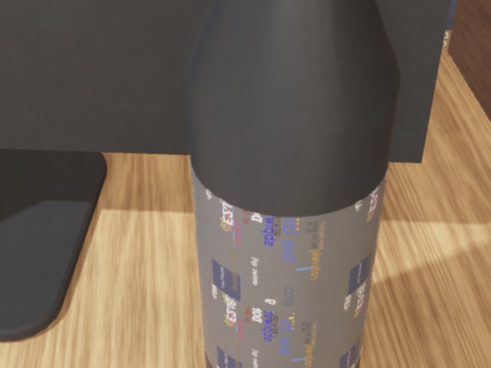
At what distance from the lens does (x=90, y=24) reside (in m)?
0.365

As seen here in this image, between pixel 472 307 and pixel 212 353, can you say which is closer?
pixel 212 353

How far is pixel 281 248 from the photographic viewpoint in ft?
0.871

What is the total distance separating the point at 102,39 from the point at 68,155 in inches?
6.39

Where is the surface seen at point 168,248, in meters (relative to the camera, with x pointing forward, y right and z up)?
(0.458, -0.048, -0.040)

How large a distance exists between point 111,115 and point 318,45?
0.648 feet

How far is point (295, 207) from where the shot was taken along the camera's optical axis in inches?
9.95

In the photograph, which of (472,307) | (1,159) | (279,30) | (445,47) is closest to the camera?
(279,30)

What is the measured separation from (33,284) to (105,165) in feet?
0.370

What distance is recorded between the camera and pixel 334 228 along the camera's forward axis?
0.263 metres

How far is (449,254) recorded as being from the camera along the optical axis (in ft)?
1.479

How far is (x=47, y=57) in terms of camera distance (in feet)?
1.241

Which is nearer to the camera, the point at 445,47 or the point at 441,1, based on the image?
the point at 441,1

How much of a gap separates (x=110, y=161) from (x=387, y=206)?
195 mm

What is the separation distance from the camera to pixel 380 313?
1.363 feet

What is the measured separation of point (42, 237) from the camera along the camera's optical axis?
0.452m

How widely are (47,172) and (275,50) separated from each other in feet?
1.017

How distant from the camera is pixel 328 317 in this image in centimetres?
29.4

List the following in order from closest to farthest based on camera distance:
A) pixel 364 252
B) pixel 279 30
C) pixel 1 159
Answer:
pixel 279 30 → pixel 364 252 → pixel 1 159

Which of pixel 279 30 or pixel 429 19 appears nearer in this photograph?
pixel 279 30

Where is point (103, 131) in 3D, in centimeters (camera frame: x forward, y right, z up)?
(40.6, -7.8, 2.9)

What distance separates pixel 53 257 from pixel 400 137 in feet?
0.695

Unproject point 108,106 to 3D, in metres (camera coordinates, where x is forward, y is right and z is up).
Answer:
(0.395, -0.073, 0.041)
